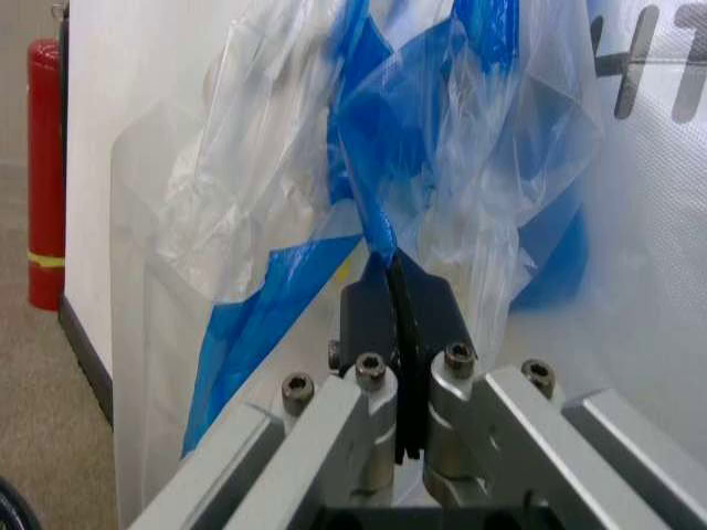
Give an estimate of the distance between the surface at (196,91) and the surface at (143,253).
A) 20.5 centimetres B) 11.9 centimetres
A
The surface at (38,189) vs the surface at (196,91): is the first one farther from the camera?
A) No B) Yes
B
How far would I have to move to get from the surface at (463,127) to the surface at (552,292) in a straight line?
A) 8.0 centimetres B) 12.0 centimetres
A
